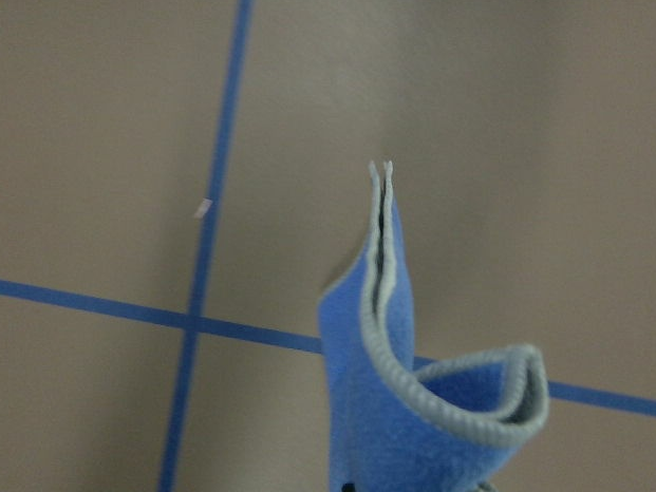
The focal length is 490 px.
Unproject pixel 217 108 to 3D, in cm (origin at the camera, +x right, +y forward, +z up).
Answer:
(-7.4, 32.8, 9.2)

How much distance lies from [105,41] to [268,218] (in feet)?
0.545

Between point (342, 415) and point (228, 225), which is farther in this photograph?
point (228, 225)

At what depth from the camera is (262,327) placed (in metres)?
0.320

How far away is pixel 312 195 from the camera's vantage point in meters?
0.322

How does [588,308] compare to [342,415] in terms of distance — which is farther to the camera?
[588,308]

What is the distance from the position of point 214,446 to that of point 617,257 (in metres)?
0.286

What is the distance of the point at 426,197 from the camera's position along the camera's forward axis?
0.319 m

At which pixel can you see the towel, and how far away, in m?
(382, 415), 0.136 m

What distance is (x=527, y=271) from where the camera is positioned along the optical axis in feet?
1.029

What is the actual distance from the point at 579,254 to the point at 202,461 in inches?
10.93

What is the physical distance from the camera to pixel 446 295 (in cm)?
31.5

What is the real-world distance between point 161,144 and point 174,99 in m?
0.031

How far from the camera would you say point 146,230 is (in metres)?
0.326

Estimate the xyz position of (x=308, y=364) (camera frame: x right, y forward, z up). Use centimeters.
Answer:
(-1.2, 31.8, -7.7)

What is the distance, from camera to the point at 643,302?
1.015ft

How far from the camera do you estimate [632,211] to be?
0.312 metres
